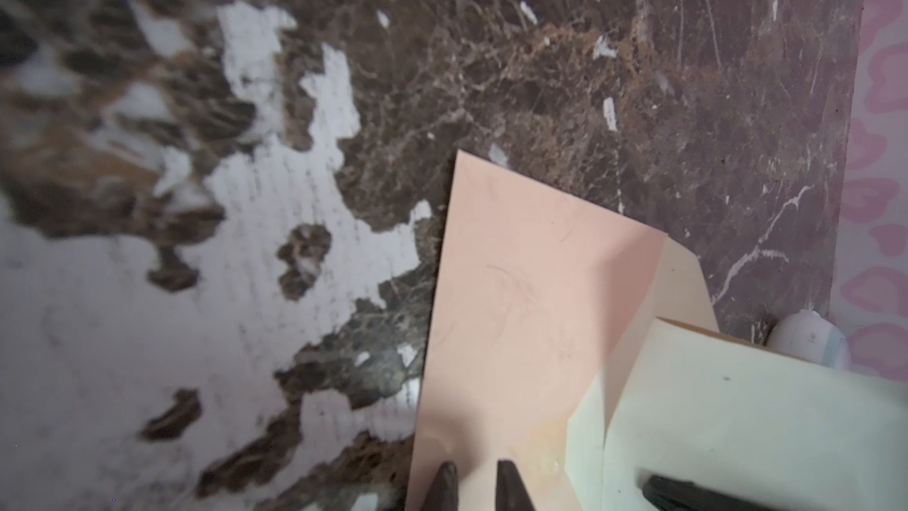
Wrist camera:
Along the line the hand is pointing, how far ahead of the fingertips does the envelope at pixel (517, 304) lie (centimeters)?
3.0 cm
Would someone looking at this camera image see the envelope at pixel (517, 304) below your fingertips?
No
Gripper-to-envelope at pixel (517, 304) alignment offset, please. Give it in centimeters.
Right 1.4 cm / up 3.4 cm
